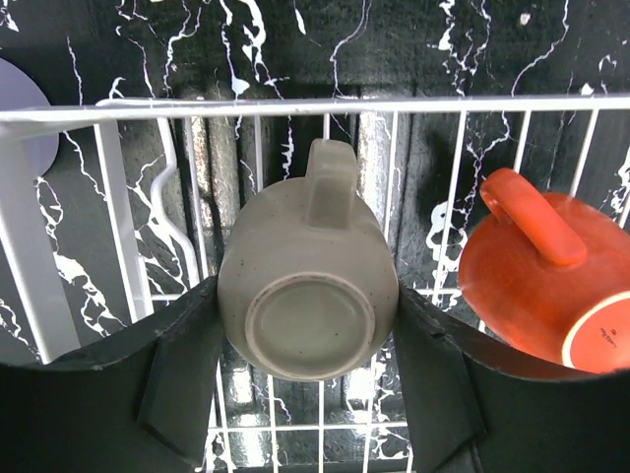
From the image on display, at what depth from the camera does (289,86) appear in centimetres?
18.0

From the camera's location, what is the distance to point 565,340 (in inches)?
4.76

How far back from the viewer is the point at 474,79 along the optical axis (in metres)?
0.182

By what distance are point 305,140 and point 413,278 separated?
10.1 centimetres

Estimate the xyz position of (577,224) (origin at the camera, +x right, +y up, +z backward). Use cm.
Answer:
(9.0, 0.6, -13.1)

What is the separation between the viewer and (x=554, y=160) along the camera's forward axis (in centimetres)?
19.9

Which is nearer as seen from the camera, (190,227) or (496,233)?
(496,233)

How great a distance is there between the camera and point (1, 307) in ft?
0.726

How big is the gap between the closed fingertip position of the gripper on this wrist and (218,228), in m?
0.081

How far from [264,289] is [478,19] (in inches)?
6.16

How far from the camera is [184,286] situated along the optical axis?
220 millimetres

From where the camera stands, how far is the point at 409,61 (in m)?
0.178

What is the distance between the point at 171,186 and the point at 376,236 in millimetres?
118

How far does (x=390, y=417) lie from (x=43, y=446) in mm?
254

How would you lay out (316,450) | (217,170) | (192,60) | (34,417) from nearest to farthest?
1. (34,417)
2. (192,60)
3. (217,170)
4. (316,450)

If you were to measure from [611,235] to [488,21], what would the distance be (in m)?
0.109

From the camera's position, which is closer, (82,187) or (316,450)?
(82,187)

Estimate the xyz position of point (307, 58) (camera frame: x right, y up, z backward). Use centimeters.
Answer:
(-0.4, 8.3, -17.6)

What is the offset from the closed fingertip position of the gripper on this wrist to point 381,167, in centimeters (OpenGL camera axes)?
(3.5, 5.7, -4.8)

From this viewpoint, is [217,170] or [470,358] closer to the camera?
[470,358]

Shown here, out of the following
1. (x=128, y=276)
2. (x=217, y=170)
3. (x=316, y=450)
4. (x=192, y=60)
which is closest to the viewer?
(x=192, y=60)

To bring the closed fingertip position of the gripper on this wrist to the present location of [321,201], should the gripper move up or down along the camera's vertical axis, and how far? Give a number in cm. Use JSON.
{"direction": "up", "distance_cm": 3.1}

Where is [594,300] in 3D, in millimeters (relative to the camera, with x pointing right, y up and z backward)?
(85, -18, -117)

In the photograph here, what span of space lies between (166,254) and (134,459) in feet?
0.494

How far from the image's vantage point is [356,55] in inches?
6.93

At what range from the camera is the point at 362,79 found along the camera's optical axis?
180 mm

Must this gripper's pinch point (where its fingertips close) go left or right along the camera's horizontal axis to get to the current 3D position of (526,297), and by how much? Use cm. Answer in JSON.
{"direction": "right", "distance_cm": 7.6}
